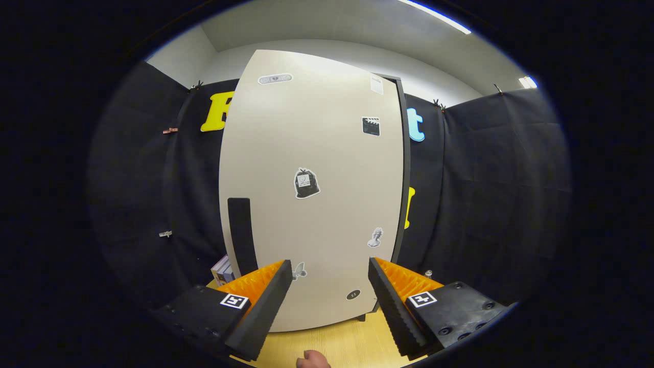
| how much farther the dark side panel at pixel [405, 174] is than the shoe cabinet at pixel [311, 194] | 7.1 cm |
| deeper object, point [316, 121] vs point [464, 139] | Point [464, 139] |
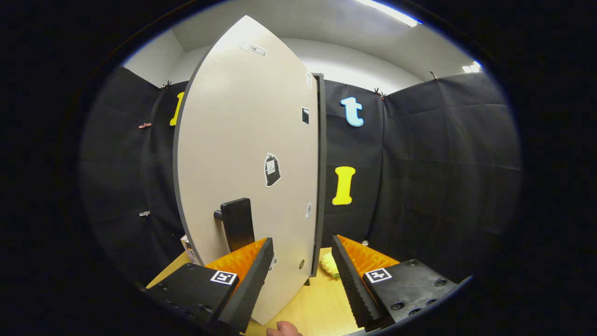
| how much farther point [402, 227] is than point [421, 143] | 11.9 cm |
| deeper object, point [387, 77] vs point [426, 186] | Point [387, 77] |
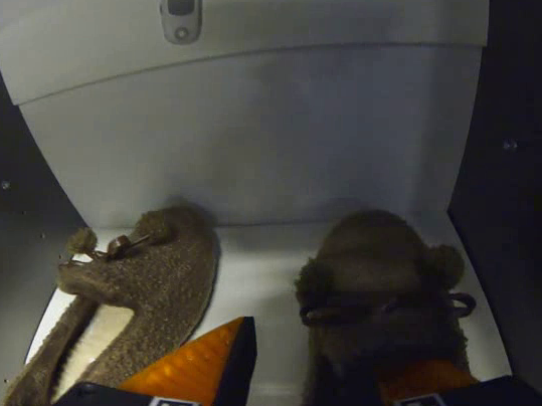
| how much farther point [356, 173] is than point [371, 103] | 4.3 cm |
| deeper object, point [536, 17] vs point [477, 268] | Point [477, 268] |
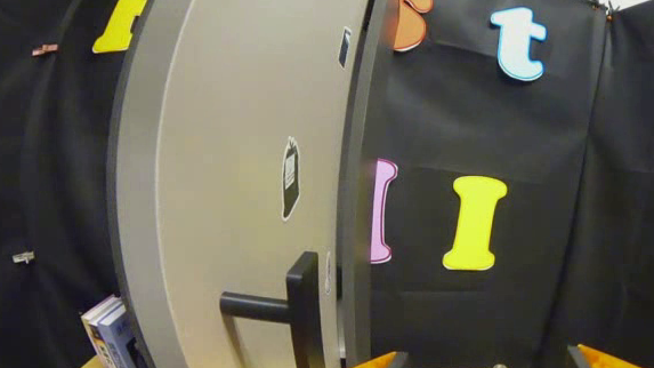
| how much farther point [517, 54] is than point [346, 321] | 42.3 cm |
